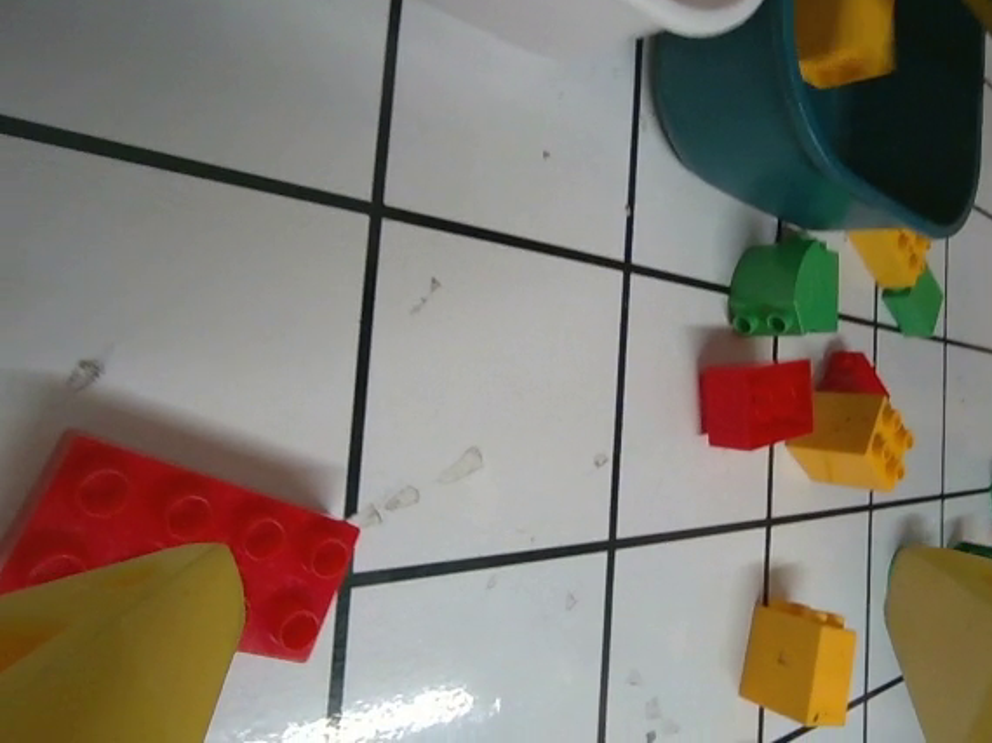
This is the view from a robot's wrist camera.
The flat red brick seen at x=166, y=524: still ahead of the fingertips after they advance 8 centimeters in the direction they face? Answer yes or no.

no

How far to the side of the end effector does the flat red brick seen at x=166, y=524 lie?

left by 7.9 centimeters

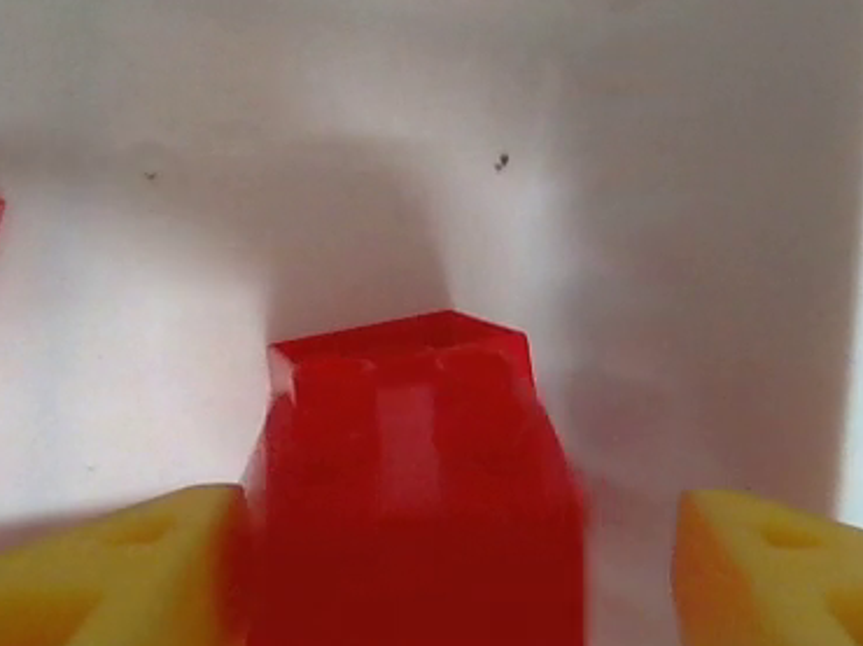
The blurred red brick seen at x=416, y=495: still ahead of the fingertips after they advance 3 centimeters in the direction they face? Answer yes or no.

no

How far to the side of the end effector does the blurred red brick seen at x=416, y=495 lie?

left by 0.5 centimeters

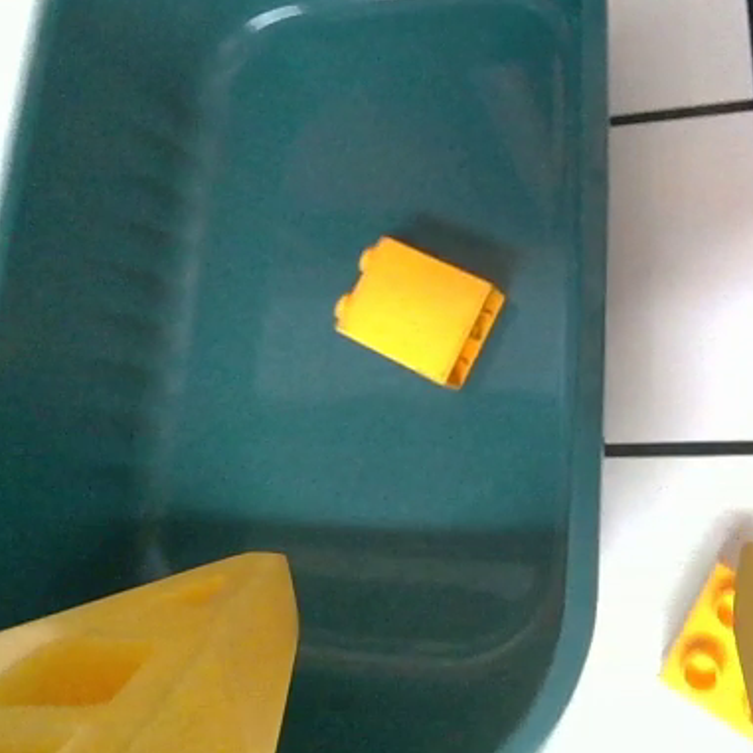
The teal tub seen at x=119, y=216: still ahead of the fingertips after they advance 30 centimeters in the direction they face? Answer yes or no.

no

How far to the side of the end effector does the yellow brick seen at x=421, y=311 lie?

left by 2.3 centimeters

